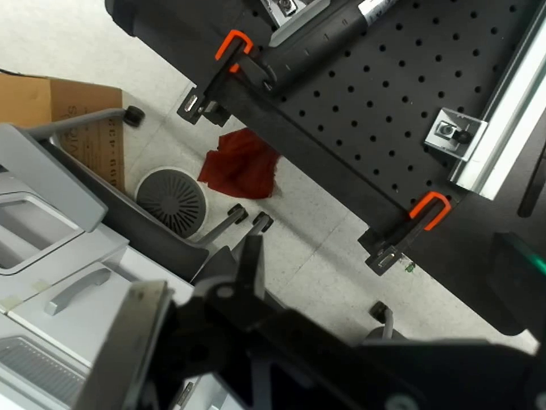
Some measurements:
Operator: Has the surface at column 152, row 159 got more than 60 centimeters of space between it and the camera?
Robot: yes
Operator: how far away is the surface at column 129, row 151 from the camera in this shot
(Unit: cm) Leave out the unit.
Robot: 135.1
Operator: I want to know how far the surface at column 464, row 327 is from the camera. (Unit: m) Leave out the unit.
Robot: 1.248
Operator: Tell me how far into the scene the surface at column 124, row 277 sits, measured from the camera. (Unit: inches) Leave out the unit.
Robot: 28.4
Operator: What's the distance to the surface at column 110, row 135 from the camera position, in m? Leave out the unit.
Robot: 1.246
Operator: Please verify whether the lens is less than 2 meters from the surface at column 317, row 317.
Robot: yes
